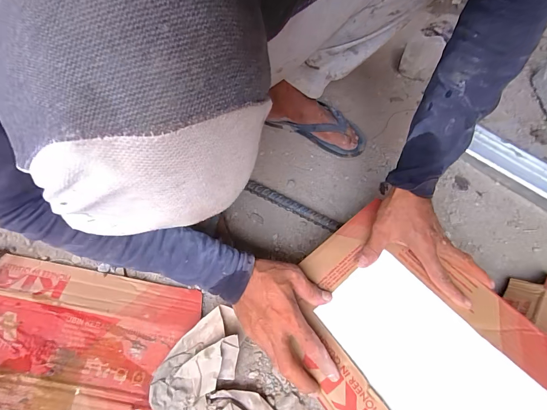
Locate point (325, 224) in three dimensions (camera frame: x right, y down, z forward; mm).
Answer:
(96, 36, 545)

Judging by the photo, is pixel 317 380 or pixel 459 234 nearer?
pixel 317 380

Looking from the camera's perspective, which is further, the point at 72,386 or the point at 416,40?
the point at 416,40

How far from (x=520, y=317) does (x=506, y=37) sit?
332 millimetres

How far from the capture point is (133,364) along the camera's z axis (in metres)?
0.427

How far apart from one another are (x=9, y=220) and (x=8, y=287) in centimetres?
26.2

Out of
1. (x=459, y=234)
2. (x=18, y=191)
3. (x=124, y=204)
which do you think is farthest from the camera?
(x=459, y=234)

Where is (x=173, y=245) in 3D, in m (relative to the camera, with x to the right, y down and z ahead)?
(-0.116, 0.046, 0.344)

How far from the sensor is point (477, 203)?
0.628 m

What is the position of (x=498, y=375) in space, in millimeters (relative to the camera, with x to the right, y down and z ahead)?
(290, 220, 384)

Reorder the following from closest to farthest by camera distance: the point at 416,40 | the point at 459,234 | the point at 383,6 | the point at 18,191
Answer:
the point at 18,191 < the point at 383,6 < the point at 459,234 < the point at 416,40

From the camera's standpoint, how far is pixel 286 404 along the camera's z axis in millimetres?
422

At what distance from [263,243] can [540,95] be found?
91.4cm

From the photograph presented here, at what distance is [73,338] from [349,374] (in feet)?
1.277

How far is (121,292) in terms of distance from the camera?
470 millimetres

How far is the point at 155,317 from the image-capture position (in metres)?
0.457

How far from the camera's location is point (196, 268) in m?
0.353

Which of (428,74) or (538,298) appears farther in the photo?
(428,74)

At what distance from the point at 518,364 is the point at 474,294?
0.085m

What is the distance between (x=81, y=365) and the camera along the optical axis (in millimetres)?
418

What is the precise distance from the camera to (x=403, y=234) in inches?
15.31

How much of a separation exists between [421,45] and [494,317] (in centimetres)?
70.7

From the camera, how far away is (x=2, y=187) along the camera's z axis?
23.9 centimetres
